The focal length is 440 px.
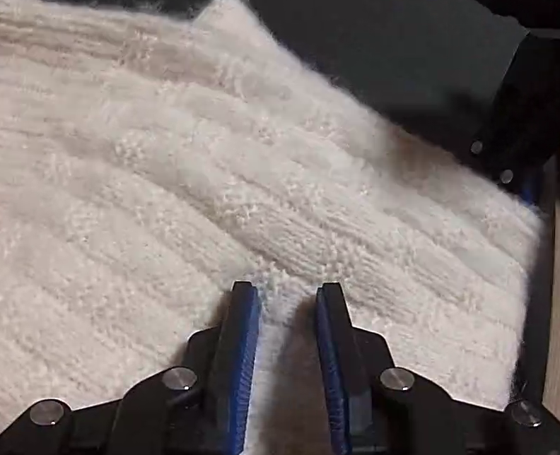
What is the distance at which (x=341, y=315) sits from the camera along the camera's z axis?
10.2 cm

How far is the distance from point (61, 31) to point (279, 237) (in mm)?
119

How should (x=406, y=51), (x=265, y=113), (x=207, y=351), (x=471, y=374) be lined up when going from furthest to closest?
(x=406, y=51), (x=265, y=113), (x=471, y=374), (x=207, y=351)

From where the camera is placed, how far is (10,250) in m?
0.109

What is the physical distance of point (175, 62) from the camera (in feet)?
0.482

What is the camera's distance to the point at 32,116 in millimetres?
133

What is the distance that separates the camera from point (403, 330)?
121 millimetres

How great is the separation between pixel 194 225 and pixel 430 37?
0.245m

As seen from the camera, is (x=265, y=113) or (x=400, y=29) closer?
(x=265, y=113)

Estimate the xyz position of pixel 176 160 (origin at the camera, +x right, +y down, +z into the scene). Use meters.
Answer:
(-0.032, -0.020, 0.130)

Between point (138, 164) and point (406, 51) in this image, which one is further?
point (406, 51)

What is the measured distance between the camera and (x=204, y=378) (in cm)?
8.2

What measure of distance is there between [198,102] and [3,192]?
0.239 feet

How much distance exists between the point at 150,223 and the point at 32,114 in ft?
0.215

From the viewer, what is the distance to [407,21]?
282 mm

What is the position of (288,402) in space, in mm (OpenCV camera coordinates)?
(2, 45, 106)

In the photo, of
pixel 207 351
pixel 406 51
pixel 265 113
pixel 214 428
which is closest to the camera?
pixel 214 428

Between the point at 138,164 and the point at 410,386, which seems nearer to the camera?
the point at 410,386

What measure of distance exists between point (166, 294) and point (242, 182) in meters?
0.041

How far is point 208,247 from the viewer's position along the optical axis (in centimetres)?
12.1

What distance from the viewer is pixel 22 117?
5.21 inches

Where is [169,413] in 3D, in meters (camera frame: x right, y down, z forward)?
(-0.019, 0.033, 0.071)

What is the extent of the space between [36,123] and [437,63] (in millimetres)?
246
